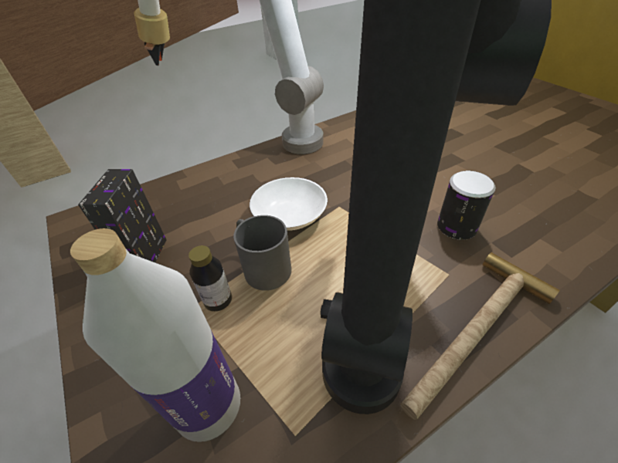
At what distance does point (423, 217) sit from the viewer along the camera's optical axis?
267mm

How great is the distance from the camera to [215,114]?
2587 millimetres

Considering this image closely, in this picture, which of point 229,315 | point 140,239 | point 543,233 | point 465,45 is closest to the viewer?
point 465,45

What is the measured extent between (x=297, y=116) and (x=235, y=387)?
2.036 ft

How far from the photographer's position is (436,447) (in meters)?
0.994

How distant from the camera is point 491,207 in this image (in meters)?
0.707

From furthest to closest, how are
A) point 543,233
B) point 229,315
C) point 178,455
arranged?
1. point 543,233
2. point 229,315
3. point 178,455

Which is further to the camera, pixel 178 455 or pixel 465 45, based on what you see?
pixel 178 455

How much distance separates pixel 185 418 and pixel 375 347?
0.214 metres

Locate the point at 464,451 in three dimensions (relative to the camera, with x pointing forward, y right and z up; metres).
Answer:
(0.983, 0.447, -0.633)

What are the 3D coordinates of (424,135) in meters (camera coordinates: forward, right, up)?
(0.212, 0.071, 0.059)

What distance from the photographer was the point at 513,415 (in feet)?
3.427

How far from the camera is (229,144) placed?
2.263 metres

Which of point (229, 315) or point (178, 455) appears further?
point (229, 315)

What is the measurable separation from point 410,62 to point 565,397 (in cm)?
131.4

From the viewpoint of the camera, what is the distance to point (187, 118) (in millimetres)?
2561

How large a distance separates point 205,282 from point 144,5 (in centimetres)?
77.0

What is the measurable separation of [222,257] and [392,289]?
411 mm

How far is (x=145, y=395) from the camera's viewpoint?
0.320 metres

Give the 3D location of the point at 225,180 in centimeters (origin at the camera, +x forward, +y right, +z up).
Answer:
(81.4, -19.7, 12.2)

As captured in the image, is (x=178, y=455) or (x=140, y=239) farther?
(x=140, y=239)

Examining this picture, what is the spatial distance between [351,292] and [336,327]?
0.063 meters

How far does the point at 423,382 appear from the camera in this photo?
44.0 cm
